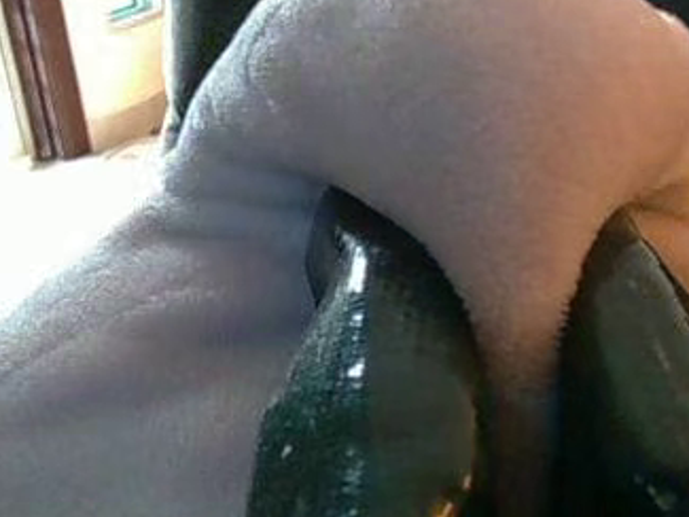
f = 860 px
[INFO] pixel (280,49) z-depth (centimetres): 8.1
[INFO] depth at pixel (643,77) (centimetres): 7.9
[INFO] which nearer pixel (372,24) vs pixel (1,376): pixel (372,24)
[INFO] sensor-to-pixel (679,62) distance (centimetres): 8.4
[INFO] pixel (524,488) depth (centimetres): 6.9
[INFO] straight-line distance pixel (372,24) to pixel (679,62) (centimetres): 3.2
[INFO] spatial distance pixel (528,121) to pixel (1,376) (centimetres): 6.9
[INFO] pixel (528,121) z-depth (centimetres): 7.2
